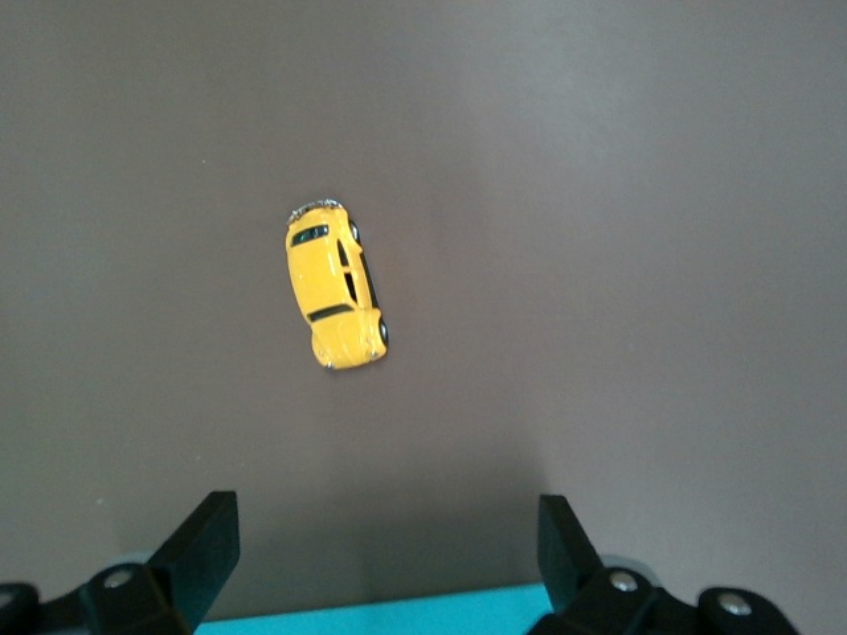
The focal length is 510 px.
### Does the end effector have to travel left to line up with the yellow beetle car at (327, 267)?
Yep

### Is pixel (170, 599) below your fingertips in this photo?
Yep.

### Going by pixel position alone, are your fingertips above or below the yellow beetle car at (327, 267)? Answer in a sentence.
The fingertips appear below the yellow beetle car at (327, 267) in the frame.

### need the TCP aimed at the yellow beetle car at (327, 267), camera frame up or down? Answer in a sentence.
Aiming the end effector at the yellow beetle car at (327, 267) requires, in the camera image, a move up.

